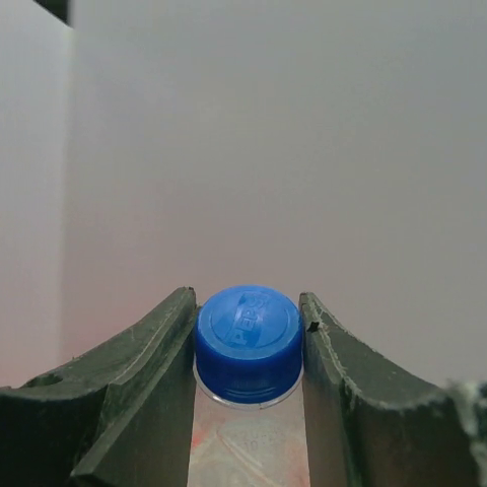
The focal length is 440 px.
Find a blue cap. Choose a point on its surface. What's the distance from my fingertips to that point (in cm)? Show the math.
Where the fingertips would meet: pixel (248, 298), depth: about 14.9 cm
Blue cap: pixel (249, 320), depth: about 11.7 cm
Forward = object depth - fingertip depth = 11.7 - 14.9 = -3.2 cm
Right of the fingertips: about 0.1 cm
Down from the fingertips: about 0.2 cm
Distance = sqrt(forward^2 + right^2 + down^2) = sqrt((-3.2)^2 + 0.1^2 + 0.2^2) = 3.2 cm
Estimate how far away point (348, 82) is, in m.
0.59
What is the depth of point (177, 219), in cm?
67.5
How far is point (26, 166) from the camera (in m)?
0.62
